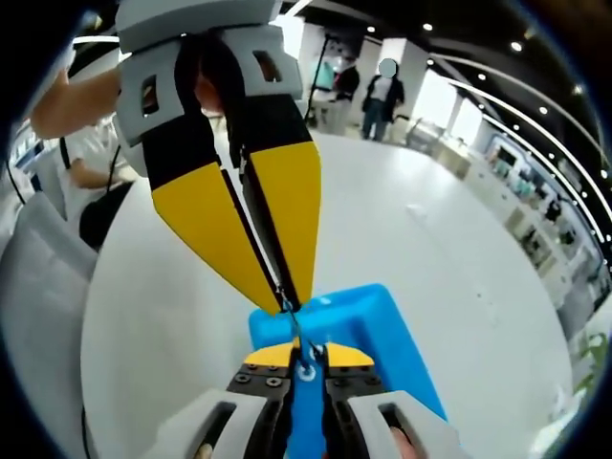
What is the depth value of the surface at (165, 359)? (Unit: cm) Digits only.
13.4
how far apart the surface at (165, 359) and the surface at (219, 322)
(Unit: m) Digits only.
0.072
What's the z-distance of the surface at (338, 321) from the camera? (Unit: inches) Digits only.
7.7
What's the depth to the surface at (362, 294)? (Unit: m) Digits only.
0.178
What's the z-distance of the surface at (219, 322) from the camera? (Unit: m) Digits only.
0.177
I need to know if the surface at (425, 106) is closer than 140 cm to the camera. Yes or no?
no
